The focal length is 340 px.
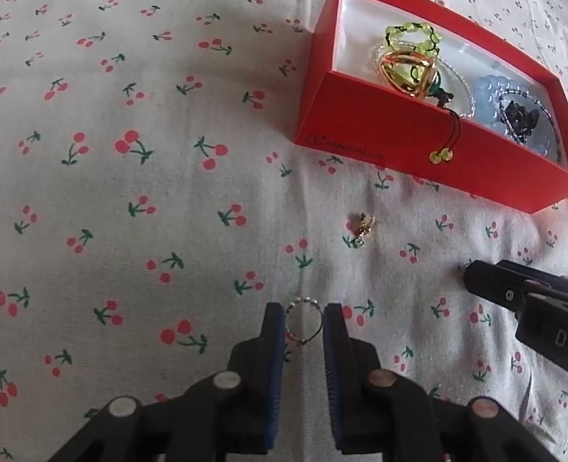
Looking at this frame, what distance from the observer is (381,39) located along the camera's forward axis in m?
0.156

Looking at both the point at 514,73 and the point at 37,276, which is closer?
the point at 37,276

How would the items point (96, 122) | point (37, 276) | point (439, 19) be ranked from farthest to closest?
point (439, 19), point (96, 122), point (37, 276)

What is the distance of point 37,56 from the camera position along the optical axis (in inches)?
5.68

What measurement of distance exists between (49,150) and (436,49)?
20.7 cm

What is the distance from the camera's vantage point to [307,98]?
5.91 inches

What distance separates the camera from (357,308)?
14.8 cm

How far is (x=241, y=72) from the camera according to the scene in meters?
0.167

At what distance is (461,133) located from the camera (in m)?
0.134

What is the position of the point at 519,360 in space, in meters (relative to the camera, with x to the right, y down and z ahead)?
(0.138, 0.077, 0.154)

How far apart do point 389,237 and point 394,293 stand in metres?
0.028

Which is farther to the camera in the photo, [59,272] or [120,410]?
[59,272]

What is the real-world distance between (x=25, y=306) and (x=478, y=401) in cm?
16.4

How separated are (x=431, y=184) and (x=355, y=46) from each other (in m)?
0.087

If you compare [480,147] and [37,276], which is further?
[480,147]

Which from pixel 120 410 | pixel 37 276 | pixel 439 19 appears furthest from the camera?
pixel 439 19

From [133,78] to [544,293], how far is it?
0.214 metres

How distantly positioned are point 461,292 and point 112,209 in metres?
0.174

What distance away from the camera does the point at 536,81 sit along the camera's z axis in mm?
177

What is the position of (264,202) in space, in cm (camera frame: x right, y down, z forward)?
(-0.9, -1.3, 15.0)

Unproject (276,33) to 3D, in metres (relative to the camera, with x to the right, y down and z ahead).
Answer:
(-0.006, -0.119, 0.182)

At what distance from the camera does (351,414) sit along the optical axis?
0.221ft

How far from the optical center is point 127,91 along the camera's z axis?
0.483 feet
